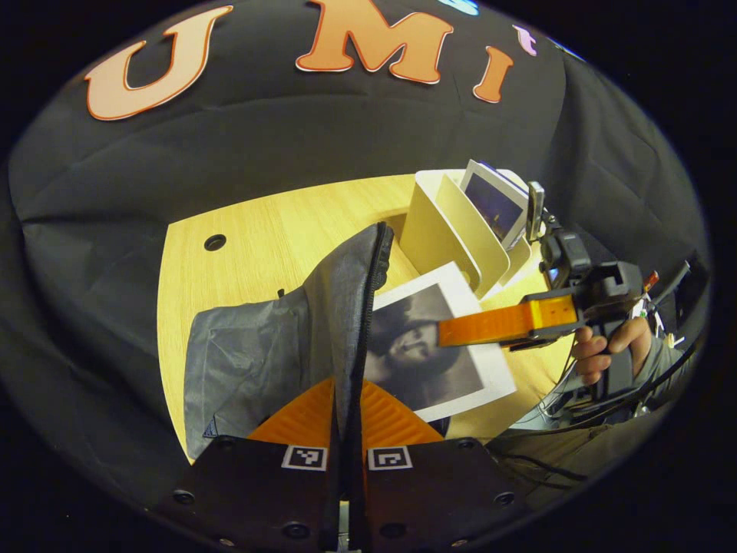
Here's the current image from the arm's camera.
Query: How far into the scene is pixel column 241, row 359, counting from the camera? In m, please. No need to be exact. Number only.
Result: 0.30
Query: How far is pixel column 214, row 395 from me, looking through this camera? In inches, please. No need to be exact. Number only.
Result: 10
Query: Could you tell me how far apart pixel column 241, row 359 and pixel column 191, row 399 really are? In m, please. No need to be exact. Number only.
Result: 0.11
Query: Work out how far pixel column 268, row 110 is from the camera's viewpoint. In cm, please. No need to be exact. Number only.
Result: 37
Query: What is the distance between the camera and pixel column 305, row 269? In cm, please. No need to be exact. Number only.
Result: 46
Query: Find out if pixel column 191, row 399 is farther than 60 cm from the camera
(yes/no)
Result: No.
